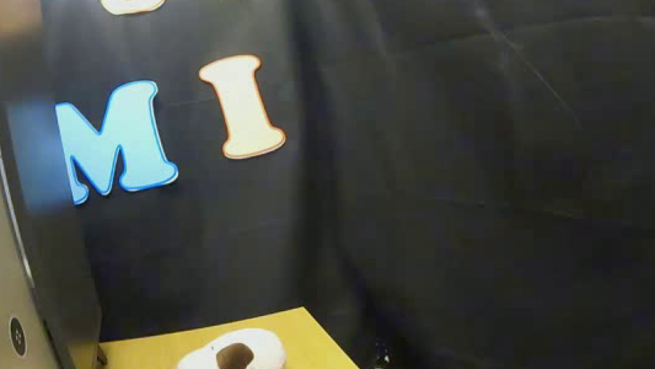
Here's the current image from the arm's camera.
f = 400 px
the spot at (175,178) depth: 0.905 m
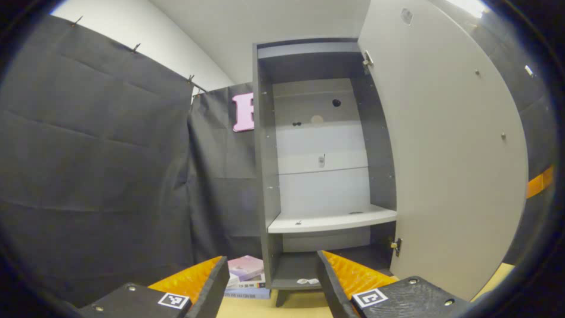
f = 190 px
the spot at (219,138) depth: 1.308 m
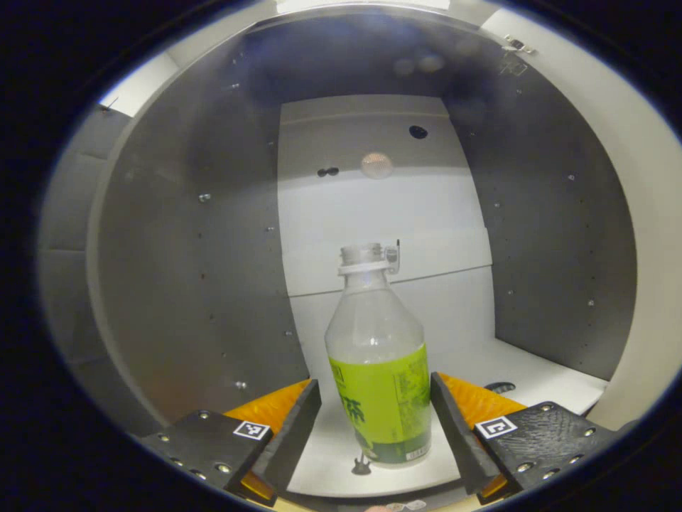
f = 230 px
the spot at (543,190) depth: 0.202 m
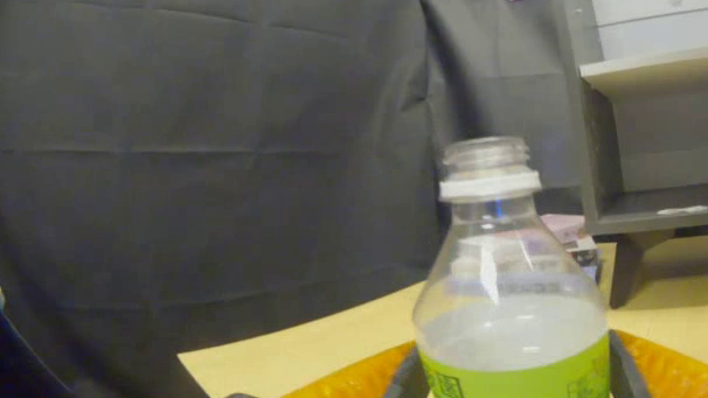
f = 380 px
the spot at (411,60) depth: 1.324 m
